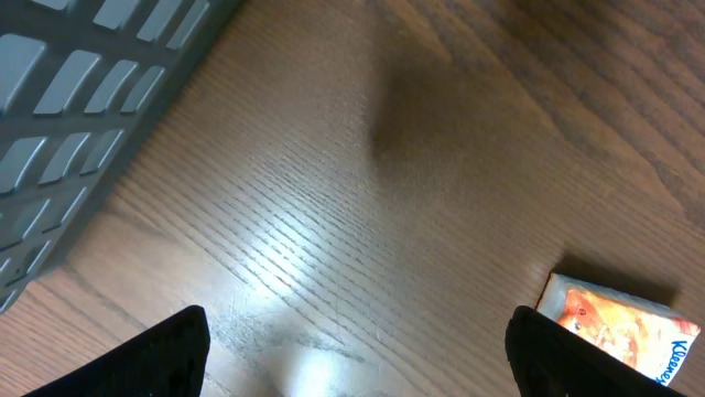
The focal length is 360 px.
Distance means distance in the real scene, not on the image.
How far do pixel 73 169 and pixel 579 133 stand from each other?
0.851 ft

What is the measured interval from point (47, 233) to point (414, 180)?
0.650 feet

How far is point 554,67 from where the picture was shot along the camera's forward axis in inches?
7.76

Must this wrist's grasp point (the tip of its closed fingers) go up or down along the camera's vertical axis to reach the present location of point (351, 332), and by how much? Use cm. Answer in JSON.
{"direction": "down", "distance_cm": 5.3}

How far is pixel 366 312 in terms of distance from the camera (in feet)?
0.752

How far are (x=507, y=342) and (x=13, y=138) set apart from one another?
0.527 feet

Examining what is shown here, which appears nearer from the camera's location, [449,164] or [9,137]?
[9,137]

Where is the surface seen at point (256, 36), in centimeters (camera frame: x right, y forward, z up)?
(-5.6, 20.3, 9.3)

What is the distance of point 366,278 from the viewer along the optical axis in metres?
0.225

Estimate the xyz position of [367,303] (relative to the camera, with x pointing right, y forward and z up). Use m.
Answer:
(0.008, 0.228, -0.067)

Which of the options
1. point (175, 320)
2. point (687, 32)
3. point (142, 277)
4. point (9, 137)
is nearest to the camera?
point (175, 320)

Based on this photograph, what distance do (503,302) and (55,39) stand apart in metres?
0.242

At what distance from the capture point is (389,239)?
0.220m

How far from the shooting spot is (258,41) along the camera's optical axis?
0.203 metres

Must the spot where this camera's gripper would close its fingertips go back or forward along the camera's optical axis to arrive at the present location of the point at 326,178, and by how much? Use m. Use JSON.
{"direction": "forward", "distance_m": 0.120}

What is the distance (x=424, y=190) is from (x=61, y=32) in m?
0.173

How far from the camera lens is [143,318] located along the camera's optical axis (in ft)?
0.787

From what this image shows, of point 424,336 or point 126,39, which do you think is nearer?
point 126,39

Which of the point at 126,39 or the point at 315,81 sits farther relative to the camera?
the point at 315,81

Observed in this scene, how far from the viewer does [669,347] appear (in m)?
0.190

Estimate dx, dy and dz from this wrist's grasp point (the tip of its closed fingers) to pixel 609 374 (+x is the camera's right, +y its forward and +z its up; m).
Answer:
(0.045, -0.034, 0.004)

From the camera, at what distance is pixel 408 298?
226 millimetres

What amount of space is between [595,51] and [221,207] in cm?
23.3

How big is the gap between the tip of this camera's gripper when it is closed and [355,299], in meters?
0.136

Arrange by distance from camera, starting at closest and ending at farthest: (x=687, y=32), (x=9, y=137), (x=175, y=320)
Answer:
(x=175, y=320)
(x=9, y=137)
(x=687, y=32)

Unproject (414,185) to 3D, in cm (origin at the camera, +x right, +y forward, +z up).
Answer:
(3.6, 21.3, 0.8)

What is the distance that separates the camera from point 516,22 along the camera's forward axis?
19.4 cm
